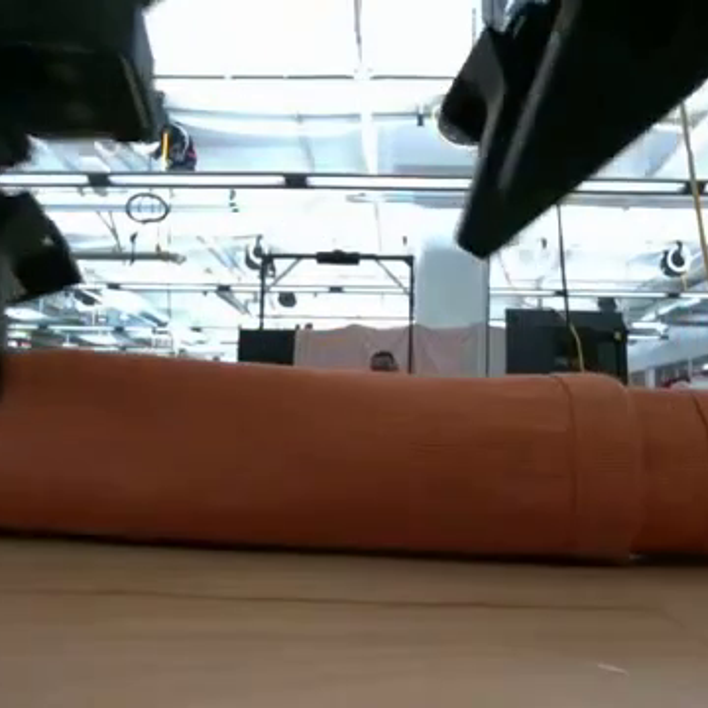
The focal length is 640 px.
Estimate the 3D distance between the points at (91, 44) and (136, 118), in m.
0.037
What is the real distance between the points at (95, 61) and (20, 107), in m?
0.036
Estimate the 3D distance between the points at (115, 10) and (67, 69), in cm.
2.4
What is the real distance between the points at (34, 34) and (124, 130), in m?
0.047
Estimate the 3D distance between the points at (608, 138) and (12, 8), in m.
0.176
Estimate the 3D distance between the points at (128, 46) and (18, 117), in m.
0.053
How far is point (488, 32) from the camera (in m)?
0.197
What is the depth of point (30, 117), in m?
0.223
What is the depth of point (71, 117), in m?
0.225
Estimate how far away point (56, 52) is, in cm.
19.8
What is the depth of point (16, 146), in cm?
22.7
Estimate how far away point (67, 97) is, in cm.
21.6
